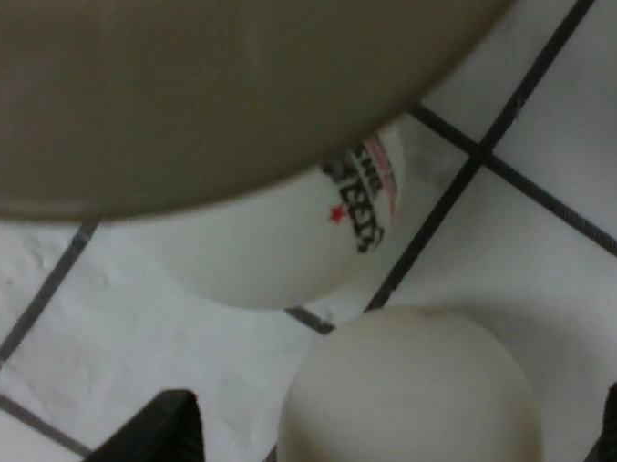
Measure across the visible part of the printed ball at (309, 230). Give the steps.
True span ≈ 3.4 cm
Edges: (181, 284), (399, 193)
Span in pixels = √((399 − 181)² + (284 − 193)²) = 236 px
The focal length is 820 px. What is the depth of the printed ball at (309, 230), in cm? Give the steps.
Depth = focal length × true span ÷ span in pixels = 820 × 3.4 ÷ 236 = 11.8 cm
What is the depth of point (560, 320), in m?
0.148
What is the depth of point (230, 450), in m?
0.147
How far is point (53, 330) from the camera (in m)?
0.143
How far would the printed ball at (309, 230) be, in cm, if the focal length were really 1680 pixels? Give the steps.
Depth = focal length × true span ÷ span in pixels = 1680 × 3.4 ÷ 236 = 24.2 cm
